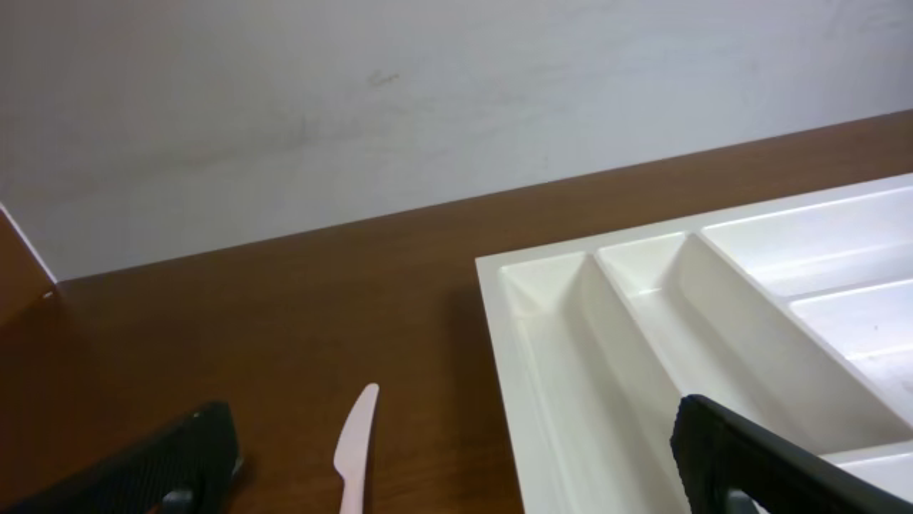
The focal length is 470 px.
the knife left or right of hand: left
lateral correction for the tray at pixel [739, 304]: right
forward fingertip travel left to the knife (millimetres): 140
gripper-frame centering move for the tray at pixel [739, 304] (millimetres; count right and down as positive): 192, 94
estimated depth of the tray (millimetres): 312
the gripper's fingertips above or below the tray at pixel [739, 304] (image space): below
